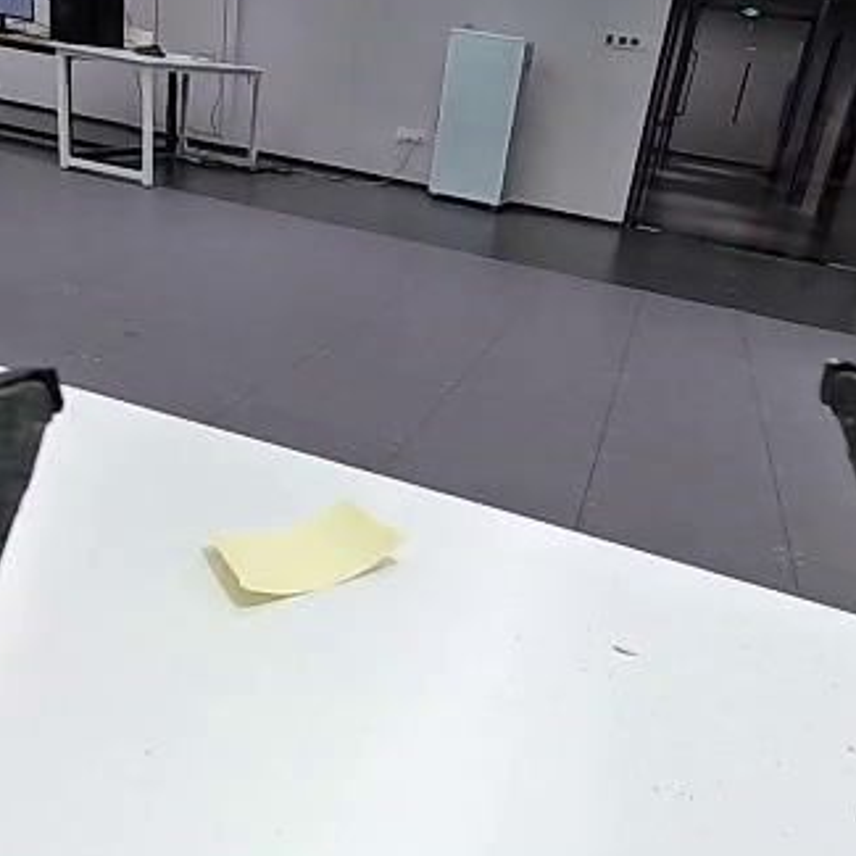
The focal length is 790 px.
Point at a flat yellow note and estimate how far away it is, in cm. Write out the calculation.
Pixel: (309, 551)
Edges: (220, 576), (393, 529)
Size in the image = √((393 - 220)² + (576 - 529)²) = 179 px
Physical size ≈ 10.2 cm
Distance = focal length × physical size / size in the image = 790 × 10.2 / 179 = 45.0 cm
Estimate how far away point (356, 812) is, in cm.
30.7
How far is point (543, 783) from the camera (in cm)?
33.5
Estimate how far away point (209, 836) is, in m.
0.29
